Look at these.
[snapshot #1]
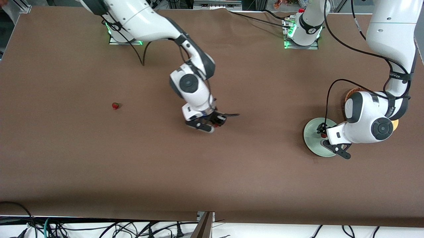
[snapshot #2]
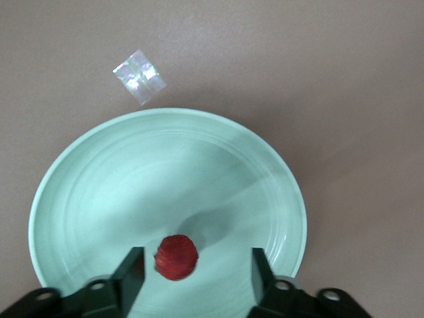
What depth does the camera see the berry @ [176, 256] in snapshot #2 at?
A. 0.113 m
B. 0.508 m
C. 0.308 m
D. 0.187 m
D. 0.187 m

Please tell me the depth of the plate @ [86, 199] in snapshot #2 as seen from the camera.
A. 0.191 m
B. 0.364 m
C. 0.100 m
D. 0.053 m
A. 0.191 m

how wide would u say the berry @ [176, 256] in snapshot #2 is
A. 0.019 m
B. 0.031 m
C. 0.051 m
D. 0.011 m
B. 0.031 m

